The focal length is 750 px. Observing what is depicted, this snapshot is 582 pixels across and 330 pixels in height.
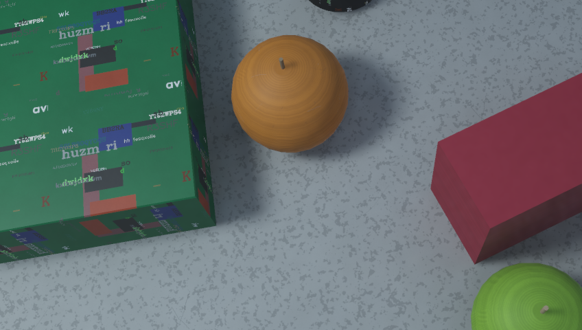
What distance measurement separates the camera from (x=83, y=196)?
0.462m

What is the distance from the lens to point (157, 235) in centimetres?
50.7

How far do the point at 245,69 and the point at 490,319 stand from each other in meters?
0.211

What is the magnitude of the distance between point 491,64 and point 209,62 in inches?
8.00

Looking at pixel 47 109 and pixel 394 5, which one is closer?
pixel 47 109

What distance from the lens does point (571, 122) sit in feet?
1.385

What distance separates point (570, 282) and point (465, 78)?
17.1 centimetres

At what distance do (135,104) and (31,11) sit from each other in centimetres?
11.1

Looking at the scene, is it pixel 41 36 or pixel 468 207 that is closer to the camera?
pixel 468 207

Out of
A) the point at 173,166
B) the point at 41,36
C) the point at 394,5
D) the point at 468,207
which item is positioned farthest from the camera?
the point at 394,5

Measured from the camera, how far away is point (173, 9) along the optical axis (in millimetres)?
506

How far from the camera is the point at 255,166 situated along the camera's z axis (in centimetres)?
52.0

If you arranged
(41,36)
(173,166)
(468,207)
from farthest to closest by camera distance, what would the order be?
(41,36), (173,166), (468,207)

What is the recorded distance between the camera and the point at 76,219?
1.505ft

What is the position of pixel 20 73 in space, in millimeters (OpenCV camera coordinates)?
(-181, -61, 501)

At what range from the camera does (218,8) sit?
57.3cm

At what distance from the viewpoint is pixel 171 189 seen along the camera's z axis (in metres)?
0.457

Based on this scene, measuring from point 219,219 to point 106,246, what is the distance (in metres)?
0.079

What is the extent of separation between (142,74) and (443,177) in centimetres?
20.4

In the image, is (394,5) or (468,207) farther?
(394,5)

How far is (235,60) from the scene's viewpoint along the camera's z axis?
554mm

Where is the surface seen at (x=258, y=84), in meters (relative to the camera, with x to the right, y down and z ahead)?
(-0.020, -0.050, 0.466)

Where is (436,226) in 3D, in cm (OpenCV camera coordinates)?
(9.5, 4.0, 48.9)
